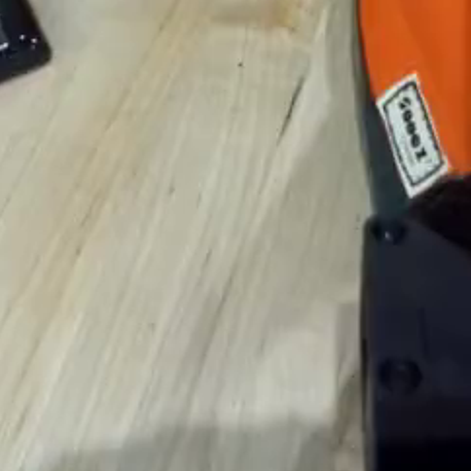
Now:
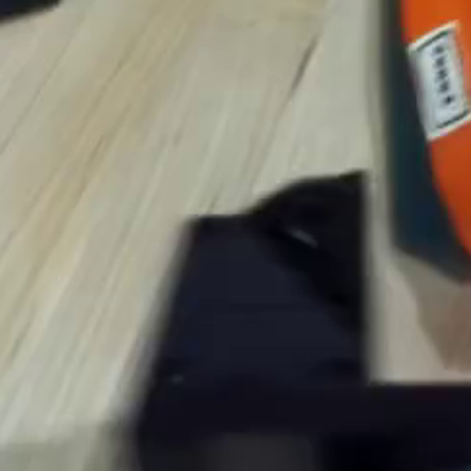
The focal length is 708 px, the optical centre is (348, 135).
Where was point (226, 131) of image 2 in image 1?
[219, 179]
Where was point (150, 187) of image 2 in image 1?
[147, 243]
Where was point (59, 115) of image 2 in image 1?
[54, 177]
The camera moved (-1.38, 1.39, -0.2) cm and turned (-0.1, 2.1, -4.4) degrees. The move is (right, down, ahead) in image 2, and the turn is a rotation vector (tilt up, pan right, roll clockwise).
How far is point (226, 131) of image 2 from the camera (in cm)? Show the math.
In image 1: (219, 179)
Lens distortion: small
Corrected for the turn = (219, 179) rotated by (0.1, -2.1, 4.4) degrees = (189, 167)
Shift in x = 189 - 226 = -37 px
Pixels from centre = 189 - 348 = -159 px
Depth = (focal length · move right - pixels from centre · move ahead) / shift = (708 · (-1.38) - (-159) · (-0.2)) / (-37) = (-977.04 - 31.8) / (-37) = -1008.84 / (-37) = 27.3 cm
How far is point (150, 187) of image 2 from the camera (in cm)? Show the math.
In image 1: (147, 243)
Lens distortion: small
Corrected for the turn = (147, 243) rotated by (0.1, -2.1, 4.4) degrees = (111, 226)
Shift in x = 111 - 150 = -39 px
Pixels from centre = 111 - 348 = -237 px
Depth = (focal length · move right - pixels from centre · move ahead) / shift = (708 · (-1.38) - (-237) · (-0.2)) / (-39) = (-977.04 - 47.4) / (-39) = -1024.44 / (-39) = 26.3 cm
